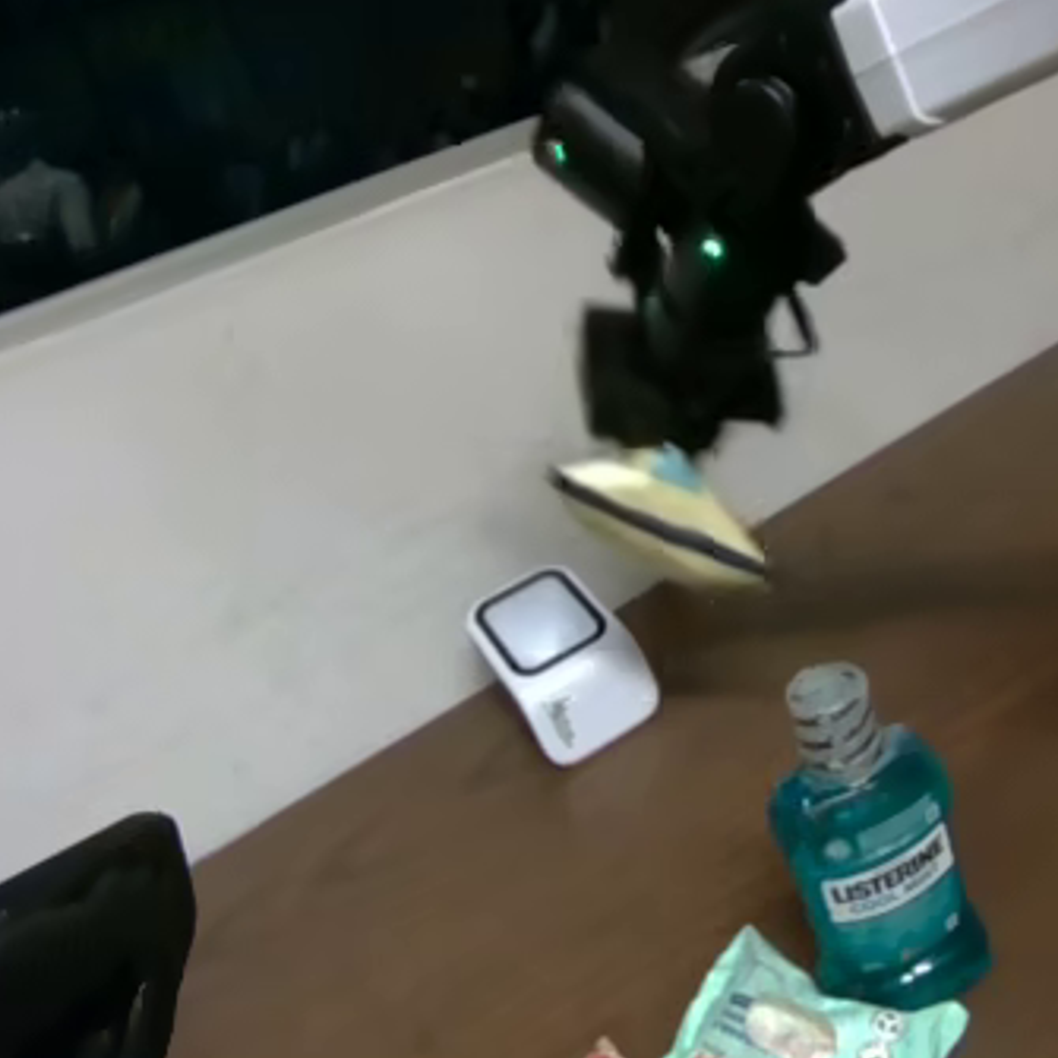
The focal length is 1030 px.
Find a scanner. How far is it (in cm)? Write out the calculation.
Pixel: (563, 667)
Edges: (517, 581), (618, 742)
Size in pixels = sqrt((618 - 517)**2 + (742 - 581)**2) = 190 px
Physical size ~ 13.5 cm
Depth = focal length * physical size / size in pixels = 1030 * 13.5 / 190 = 73.2 cm
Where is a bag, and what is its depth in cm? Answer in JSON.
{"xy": [664, 519], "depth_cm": 51.4}
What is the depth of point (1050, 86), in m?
0.950
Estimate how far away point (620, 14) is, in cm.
81.4
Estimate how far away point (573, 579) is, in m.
0.726
